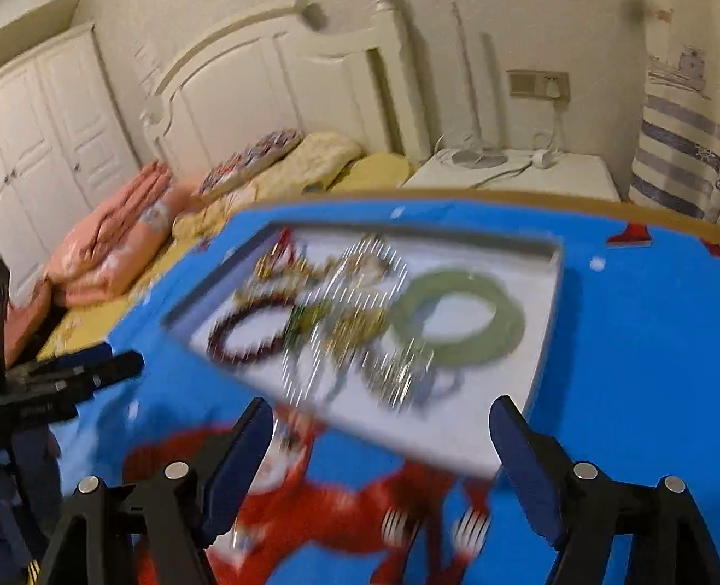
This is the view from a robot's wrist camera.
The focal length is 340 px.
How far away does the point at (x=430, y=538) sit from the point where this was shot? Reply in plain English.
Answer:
The point at (x=430, y=538) lies at roughly 0.120 metres from the camera.
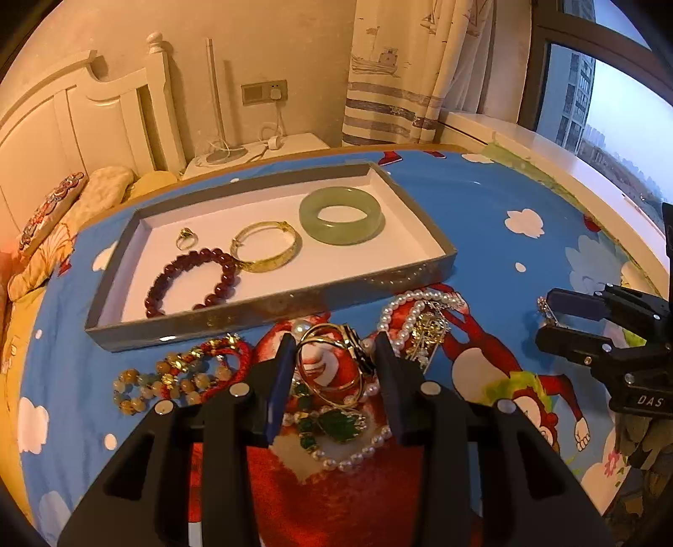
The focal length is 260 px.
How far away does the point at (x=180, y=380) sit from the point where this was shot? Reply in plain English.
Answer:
The point at (x=180, y=380) lies at roughly 0.134 metres from the camera.
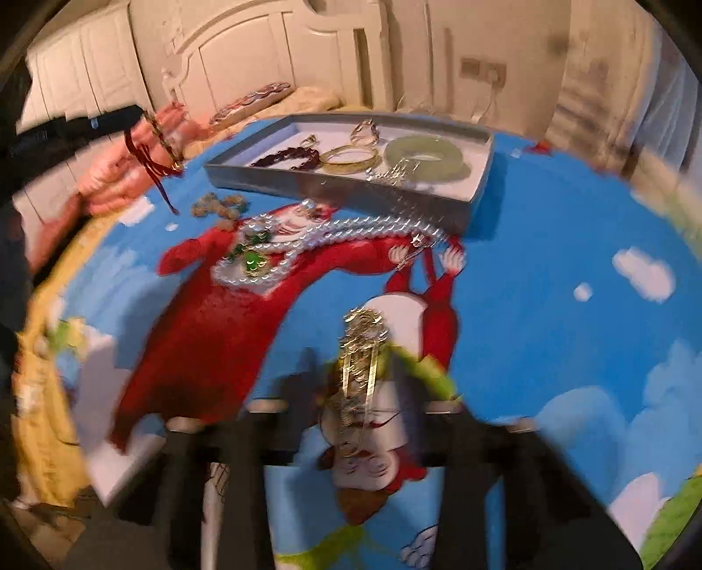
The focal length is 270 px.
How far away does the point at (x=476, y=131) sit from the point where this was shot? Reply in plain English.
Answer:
The point at (x=476, y=131) lies at roughly 0.243 metres from the camera.
